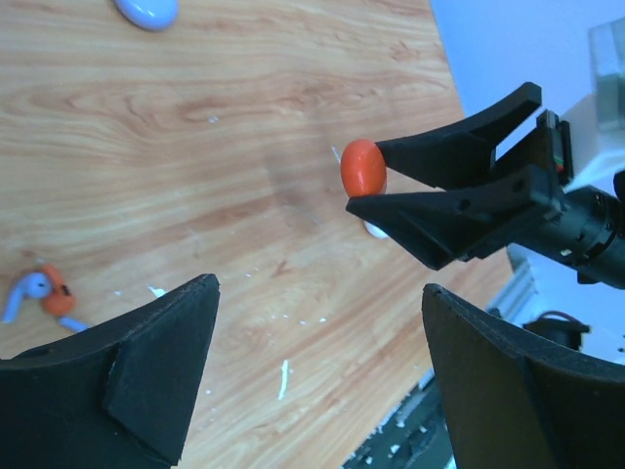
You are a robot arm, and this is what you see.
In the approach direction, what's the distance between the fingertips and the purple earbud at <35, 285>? 4cm
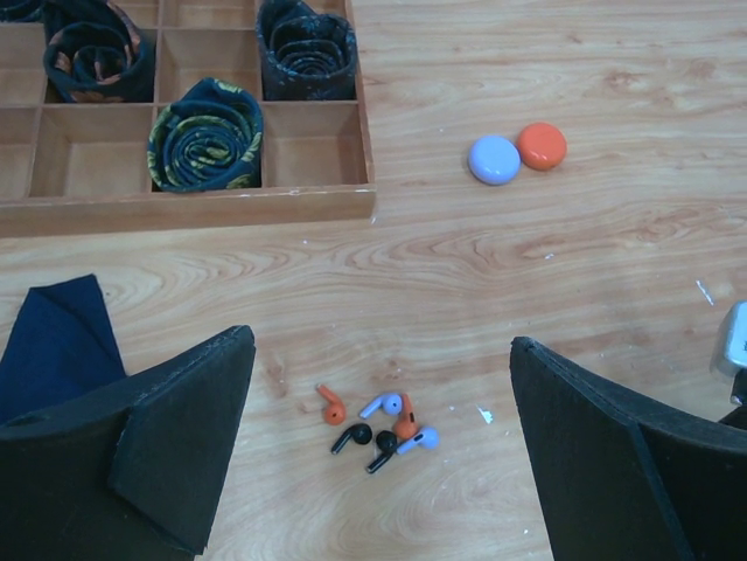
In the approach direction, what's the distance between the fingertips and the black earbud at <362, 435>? 5cm
